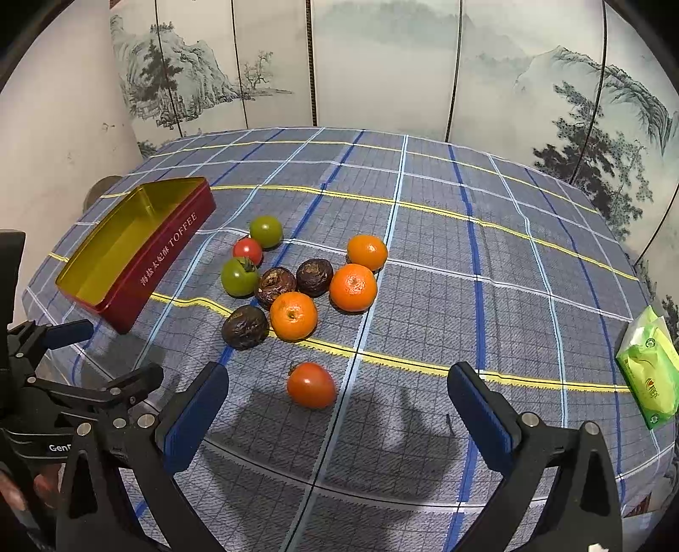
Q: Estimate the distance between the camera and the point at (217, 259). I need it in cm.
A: Approximately 27.2 centimetres.
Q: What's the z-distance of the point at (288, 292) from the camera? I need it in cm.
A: Approximately 20.4 centimetres.
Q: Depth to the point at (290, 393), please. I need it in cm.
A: Approximately 16.1 centimetres.
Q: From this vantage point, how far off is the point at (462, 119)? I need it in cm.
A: Approximately 68.0 centimetres.
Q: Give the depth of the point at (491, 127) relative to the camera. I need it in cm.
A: Approximately 64.6 centimetres.
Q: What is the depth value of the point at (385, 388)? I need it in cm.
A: Approximately 18.4 centimetres.
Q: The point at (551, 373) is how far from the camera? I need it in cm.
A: Approximately 17.4 centimetres.
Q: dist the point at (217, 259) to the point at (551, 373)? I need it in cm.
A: Approximately 36.8 centimetres.
